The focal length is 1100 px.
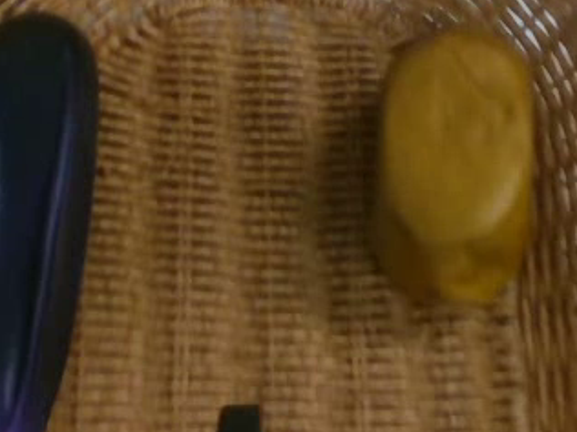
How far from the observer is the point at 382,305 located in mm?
368

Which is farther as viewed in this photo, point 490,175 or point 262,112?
point 262,112

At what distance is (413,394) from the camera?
35.7 cm

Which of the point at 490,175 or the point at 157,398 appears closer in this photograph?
the point at 490,175

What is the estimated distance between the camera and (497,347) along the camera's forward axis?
0.36 meters

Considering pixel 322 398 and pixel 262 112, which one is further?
pixel 262 112

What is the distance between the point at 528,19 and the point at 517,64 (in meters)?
0.04

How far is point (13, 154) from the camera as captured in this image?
349 millimetres

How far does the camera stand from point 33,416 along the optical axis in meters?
0.33

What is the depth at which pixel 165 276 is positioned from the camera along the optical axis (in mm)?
373

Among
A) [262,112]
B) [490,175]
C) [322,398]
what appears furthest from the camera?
[262,112]

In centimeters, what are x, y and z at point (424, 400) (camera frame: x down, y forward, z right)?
(6.0, 35.6, 4.4)

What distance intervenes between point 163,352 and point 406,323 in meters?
0.08

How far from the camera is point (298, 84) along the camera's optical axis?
0.40m

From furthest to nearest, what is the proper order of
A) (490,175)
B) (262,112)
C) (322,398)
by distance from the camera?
(262,112) > (322,398) > (490,175)

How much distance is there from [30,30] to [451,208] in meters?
0.15

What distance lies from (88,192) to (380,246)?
0.10 meters

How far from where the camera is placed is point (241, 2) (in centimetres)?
40.9

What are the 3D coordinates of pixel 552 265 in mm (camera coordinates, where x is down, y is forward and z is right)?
(16, 363, 87)

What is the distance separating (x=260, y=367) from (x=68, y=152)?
0.09 metres

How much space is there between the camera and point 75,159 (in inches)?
13.97

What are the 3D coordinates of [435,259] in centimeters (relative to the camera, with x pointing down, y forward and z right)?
(1.3, 32.0, 4.3)

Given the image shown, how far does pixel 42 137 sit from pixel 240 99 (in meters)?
0.08
